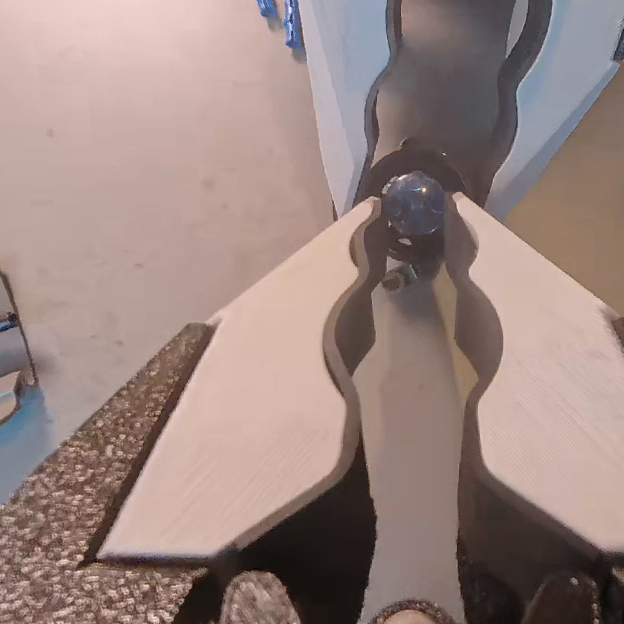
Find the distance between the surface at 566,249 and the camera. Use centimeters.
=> 17.8
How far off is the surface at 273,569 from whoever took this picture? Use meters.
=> 0.070
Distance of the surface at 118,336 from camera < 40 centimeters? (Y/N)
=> Y
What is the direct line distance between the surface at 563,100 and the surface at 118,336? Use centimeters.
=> 14.5
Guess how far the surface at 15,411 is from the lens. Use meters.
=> 0.186
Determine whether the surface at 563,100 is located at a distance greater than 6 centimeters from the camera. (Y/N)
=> Y
